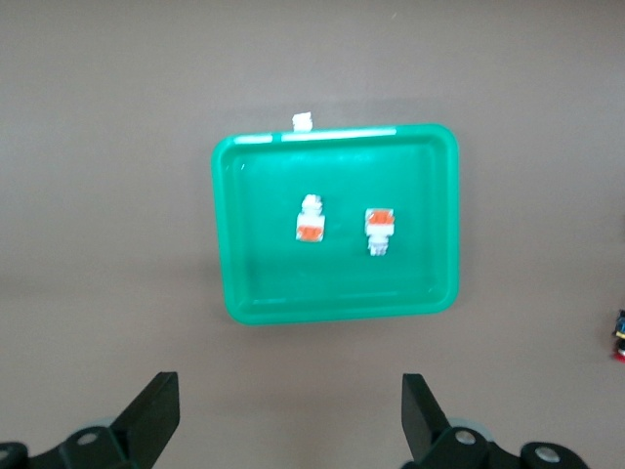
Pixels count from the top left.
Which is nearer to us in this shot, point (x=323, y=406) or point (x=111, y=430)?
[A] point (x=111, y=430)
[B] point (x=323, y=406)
A

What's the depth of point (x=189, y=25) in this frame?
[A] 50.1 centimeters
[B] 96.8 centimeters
A

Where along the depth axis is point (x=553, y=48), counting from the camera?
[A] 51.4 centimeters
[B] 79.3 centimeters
A

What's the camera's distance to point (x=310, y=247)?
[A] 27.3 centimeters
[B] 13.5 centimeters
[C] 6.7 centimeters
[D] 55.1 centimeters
D

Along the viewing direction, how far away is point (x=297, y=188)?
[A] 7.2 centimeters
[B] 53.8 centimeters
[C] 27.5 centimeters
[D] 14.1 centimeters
B

